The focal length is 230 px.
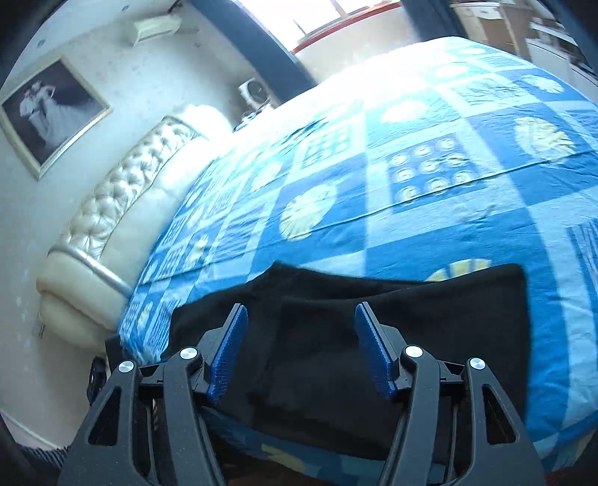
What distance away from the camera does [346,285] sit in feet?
0.841

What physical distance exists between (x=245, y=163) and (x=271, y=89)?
7.560ft

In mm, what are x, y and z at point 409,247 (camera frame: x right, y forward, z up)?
(129, 254, 5)

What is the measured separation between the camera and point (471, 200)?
8.86 inches

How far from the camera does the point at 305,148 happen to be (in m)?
0.630

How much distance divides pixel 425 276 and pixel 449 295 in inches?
2.13

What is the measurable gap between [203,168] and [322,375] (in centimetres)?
162.7

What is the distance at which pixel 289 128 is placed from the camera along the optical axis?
0.882 m

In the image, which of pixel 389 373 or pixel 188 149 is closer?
pixel 389 373

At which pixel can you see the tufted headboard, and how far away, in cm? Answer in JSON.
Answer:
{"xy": [123, 209], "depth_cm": 102.5}

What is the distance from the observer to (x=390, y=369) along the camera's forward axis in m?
0.072

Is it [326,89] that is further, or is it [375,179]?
[326,89]

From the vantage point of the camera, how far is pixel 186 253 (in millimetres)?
731

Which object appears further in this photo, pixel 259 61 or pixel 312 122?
pixel 259 61

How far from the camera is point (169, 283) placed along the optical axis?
68.7cm

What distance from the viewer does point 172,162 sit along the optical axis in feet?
4.324

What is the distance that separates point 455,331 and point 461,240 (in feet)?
0.368

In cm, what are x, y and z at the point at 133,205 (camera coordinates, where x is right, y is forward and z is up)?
(-99.8, 107.5, 27.4)
